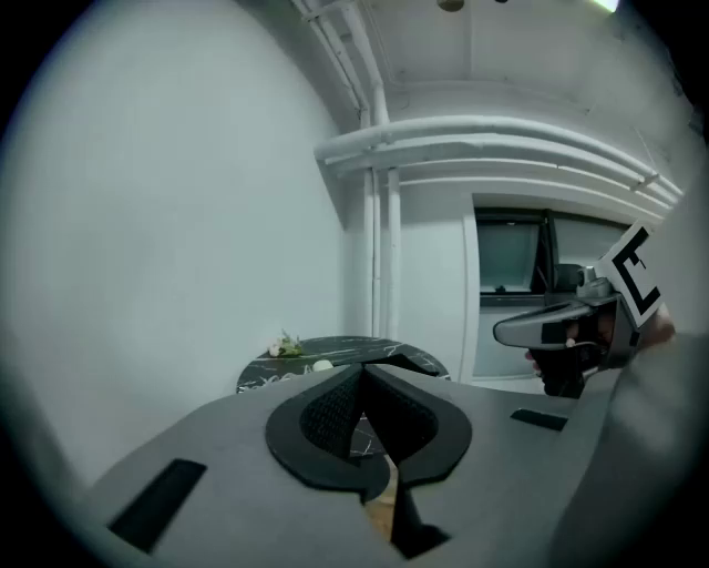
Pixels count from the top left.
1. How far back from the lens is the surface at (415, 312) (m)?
1.247m.
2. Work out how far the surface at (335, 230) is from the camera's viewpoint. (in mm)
1332mm.
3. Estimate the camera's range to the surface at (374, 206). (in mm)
1188mm.
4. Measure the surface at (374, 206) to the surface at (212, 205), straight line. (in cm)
102.5cm.
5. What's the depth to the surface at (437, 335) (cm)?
119.9cm.
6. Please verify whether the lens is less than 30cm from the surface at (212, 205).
No.
